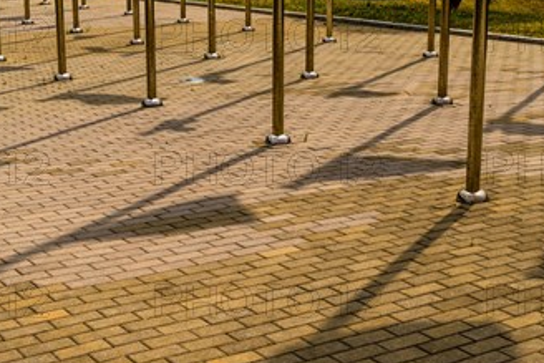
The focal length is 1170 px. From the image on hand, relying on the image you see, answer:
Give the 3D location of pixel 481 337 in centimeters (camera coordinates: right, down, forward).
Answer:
(119, 88, 660)

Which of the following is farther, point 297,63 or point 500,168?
point 297,63

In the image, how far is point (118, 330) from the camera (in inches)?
267

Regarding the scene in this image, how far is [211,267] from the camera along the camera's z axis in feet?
26.1

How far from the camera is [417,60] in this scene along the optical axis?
18.8 metres

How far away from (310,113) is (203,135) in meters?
1.83

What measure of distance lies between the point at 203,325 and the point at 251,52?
13312 millimetres

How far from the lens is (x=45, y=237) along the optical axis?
8.66 meters

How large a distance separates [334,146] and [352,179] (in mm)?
1517

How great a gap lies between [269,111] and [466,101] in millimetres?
2528

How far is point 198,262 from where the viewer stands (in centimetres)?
808

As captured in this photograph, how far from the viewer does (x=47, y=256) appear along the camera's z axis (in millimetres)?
8211

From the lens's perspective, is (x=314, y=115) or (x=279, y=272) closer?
(x=279, y=272)

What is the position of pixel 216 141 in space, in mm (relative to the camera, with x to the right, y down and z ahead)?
(-579, -415, 12297)

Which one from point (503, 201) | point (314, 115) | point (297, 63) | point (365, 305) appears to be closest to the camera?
point (365, 305)

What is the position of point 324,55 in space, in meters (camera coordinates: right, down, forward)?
(0.86, -2.06, 19.25)

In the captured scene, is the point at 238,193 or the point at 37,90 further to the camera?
the point at 37,90

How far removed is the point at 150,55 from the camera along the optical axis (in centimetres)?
1418

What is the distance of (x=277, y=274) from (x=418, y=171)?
11.2 feet

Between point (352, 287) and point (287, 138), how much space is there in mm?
4795

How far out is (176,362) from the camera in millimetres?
6304

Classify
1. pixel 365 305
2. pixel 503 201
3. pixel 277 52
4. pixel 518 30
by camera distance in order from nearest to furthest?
1. pixel 365 305
2. pixel 503 201
3. pixel 277 52
4. pixel 518 30

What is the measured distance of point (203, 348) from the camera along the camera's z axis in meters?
6.49
